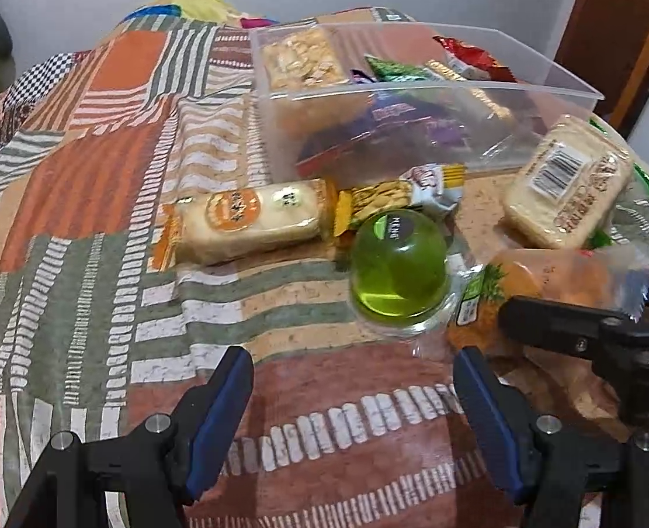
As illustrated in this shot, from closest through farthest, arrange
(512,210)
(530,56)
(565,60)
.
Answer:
(512,210) < (530,56) < (565,60)

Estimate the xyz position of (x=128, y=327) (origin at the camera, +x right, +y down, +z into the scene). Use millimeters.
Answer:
(-112, 36, 180)

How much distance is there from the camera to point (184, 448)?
0.07 m

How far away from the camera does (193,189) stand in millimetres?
219

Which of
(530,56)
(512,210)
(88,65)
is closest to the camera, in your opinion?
(512,210)

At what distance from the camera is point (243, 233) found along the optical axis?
17.6 cm

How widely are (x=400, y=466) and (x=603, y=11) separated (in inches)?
92.38

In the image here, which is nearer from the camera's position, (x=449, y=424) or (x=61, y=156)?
(x=449, y=424)

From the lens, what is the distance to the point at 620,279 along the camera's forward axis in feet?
0.39

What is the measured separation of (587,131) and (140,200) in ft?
0.99

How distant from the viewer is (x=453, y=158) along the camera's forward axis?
223 mm

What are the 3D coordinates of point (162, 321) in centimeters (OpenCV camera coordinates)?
(-8.9, 3.1, 18.1)

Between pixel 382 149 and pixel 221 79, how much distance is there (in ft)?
1.25

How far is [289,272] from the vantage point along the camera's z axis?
0.18 metres

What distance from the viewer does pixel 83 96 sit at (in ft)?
1.42

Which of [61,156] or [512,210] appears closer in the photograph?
[512,210]

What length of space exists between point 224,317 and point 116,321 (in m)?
0.07

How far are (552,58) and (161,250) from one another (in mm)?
2478

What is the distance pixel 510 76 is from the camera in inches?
8.75

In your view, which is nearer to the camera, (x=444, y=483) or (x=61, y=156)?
(x=444, y=483)

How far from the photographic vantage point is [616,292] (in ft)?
0.38

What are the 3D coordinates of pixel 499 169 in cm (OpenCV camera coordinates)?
(12.5, -6.8, 23.0)

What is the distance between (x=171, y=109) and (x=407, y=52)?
250 mm
